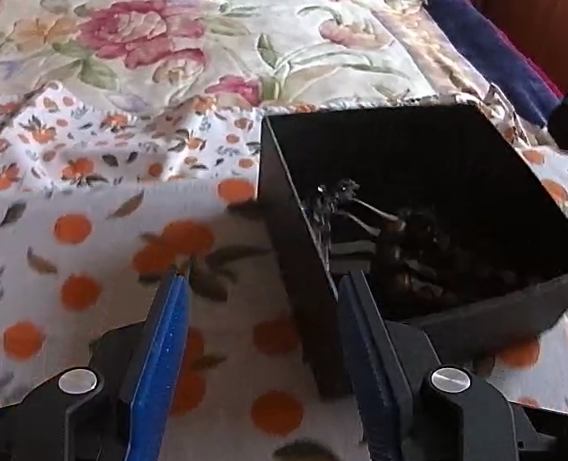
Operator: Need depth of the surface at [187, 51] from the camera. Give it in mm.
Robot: ~919 millimetres
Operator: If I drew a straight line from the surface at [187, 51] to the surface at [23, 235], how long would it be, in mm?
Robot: ~759 millimetres
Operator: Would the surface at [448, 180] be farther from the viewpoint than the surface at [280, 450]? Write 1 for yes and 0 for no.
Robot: 1
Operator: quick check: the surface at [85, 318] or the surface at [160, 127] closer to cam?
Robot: The surface at [85, 318]
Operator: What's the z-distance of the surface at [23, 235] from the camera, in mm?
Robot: ~247 millimetres
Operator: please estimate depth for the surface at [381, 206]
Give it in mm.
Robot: ~281 millimetres
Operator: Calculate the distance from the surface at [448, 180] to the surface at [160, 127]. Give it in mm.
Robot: ~521 millimetres
